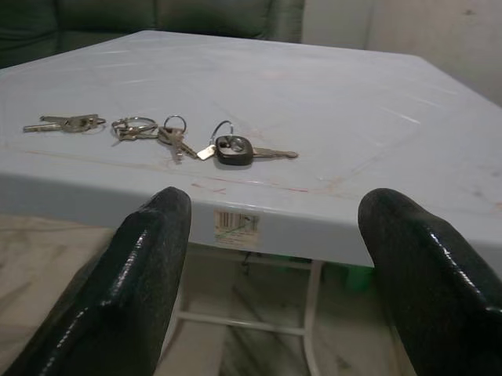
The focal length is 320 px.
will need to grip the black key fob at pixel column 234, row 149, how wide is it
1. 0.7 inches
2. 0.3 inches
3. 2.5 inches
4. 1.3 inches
4. 1.3 inches

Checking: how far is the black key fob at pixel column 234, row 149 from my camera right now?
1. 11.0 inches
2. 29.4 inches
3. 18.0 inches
1. 11.0 inches

